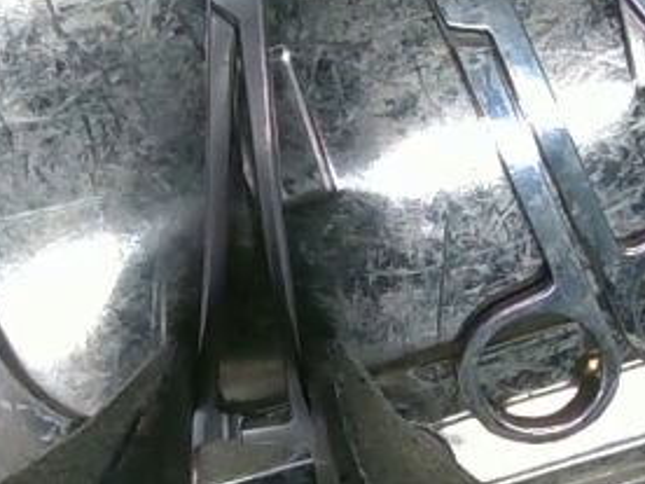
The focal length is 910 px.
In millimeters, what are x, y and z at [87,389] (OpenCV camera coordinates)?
(-36, 22, 140)

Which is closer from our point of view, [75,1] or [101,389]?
[75,1]

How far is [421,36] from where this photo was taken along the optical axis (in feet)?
0.39

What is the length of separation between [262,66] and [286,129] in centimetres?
1.0

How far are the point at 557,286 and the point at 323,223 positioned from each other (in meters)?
0.04

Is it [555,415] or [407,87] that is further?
[555,415]

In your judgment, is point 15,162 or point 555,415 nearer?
point 15,162

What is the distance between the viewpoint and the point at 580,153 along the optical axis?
0.13m

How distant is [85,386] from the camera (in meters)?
0.14

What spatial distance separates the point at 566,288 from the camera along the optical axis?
134 mm

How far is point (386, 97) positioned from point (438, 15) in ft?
0.04

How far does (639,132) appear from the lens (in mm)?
126

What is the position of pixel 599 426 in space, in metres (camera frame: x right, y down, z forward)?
(0.044, 0.029, 0.146)

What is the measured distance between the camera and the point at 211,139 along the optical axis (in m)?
0.12

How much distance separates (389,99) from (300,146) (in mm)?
14

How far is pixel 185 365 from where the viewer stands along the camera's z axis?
133mm

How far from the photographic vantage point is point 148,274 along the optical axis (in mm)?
132

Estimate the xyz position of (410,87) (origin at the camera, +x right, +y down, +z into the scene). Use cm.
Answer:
(1.2, -2.1, 12.2)

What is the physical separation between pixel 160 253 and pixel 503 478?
67 mm

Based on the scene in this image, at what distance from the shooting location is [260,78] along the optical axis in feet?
0.39
